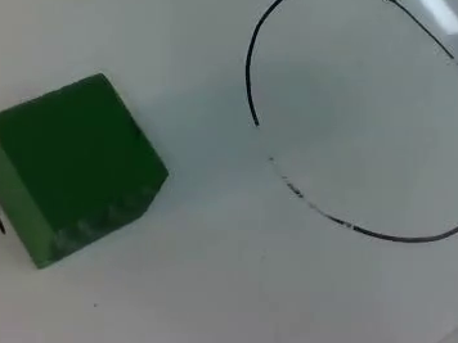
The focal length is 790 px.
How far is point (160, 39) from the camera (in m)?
0.398
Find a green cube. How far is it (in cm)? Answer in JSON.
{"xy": [72, 171], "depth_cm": 29.0}
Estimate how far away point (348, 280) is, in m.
0.368
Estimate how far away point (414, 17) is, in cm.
46.9
